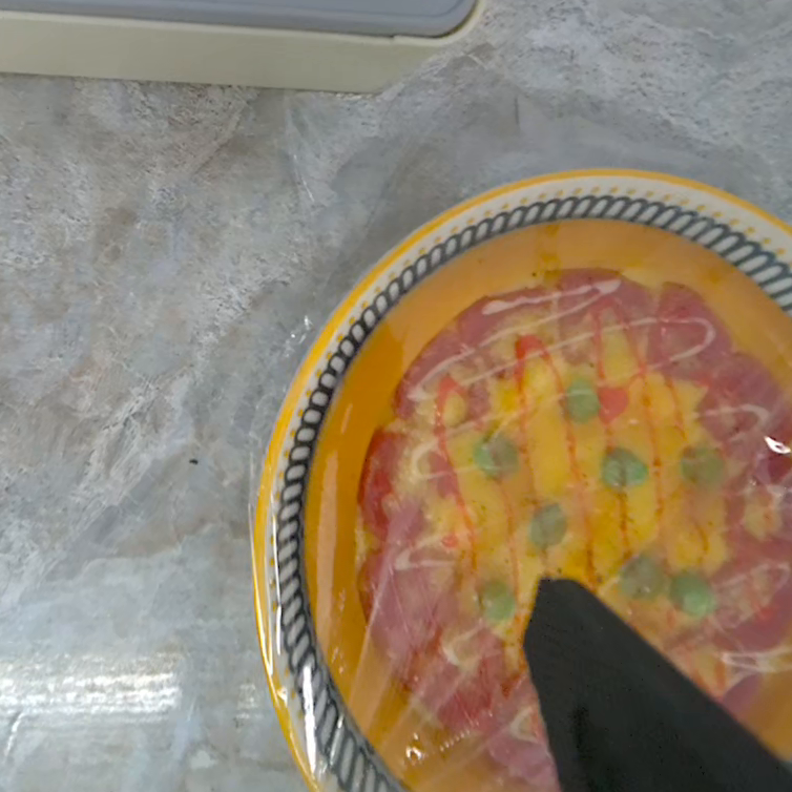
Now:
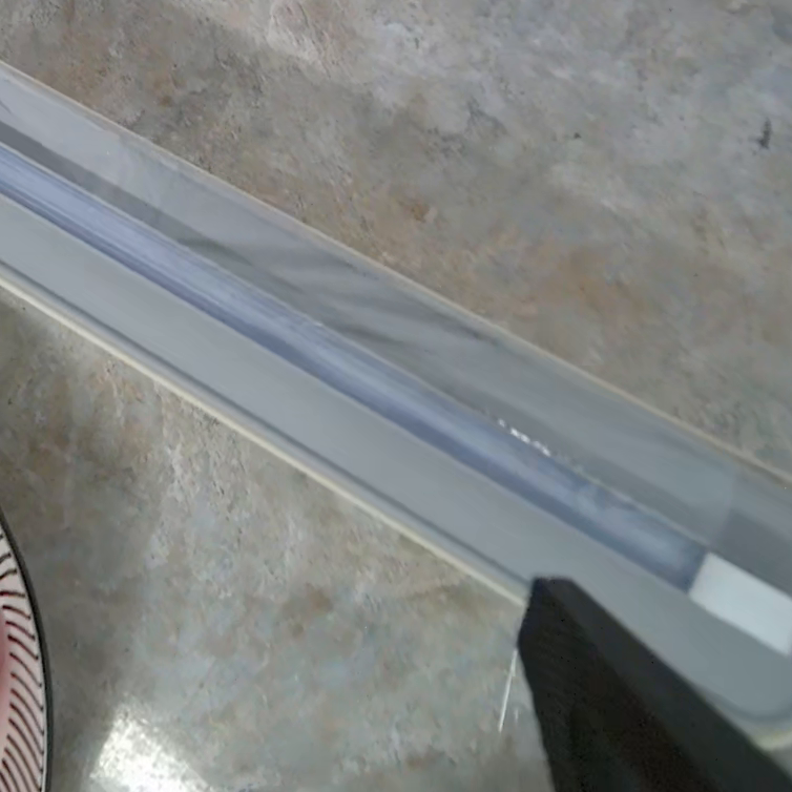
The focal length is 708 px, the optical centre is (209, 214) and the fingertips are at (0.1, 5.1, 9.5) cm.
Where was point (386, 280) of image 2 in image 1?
out of view
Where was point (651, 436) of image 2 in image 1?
out of view
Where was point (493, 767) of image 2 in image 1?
[315, 266]
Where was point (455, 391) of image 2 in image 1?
out of view
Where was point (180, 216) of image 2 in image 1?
out of view
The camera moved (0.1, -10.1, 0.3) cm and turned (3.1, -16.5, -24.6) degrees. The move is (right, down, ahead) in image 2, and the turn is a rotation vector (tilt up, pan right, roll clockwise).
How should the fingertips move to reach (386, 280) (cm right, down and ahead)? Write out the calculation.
Match in image 1: out of view, so can't triangulate
Depth: about 18.0 cm
Right of the camera = (x - centre x) * depth / focal length = (386 - 209) * 18.0 / 708 = 4.5 cm
Down from the camera = (y - centre y) * depth / focal length = (280 - 214) * 18.0 / 708 = 1.7 cm
From the fingertips = (right, down, depth) - fingertips = (4.5, 1.7, 18.0) - (0.1, 5.1, 9.5) = (4.4, -3.4, 8.5) cm
Between the fingers? no
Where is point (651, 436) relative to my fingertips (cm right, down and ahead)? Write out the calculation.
Match in image 1: out of view, so can't triangulate
Depth: about 16.5 cm
Right of the camera: about 10.4 cm
Down from the camera: about 4.8 cm
From the fingertips = (right, down, depth) - fingertips = (10.4, 4.8, 16.5) - (0.1, 5.1, 9.5) = (10.3, -0.3, 7.0) cm
Between the fingers? no
